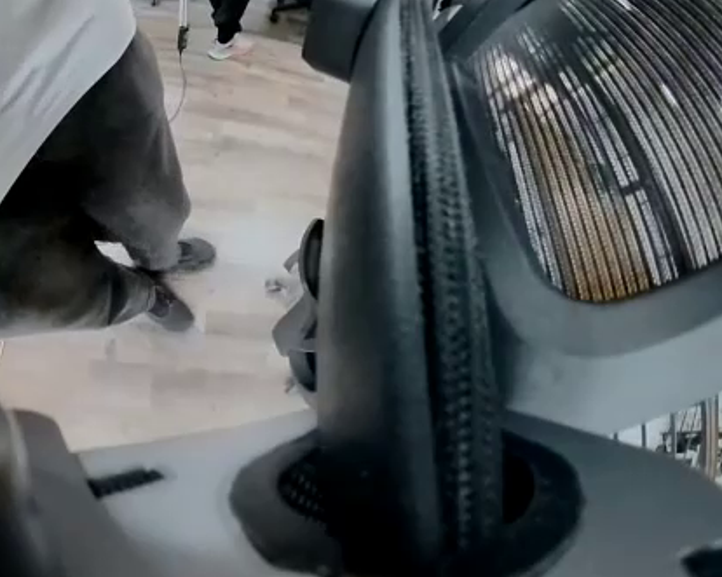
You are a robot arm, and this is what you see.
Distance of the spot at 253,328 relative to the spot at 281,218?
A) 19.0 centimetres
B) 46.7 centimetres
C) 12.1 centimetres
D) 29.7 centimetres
B
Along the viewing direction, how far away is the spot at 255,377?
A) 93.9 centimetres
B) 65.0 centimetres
A
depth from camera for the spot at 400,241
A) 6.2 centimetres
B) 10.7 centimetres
B
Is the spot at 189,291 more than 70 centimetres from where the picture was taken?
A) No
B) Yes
B
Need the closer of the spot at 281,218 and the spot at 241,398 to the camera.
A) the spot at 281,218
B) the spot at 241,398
B
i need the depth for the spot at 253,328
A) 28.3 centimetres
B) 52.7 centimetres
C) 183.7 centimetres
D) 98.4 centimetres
D
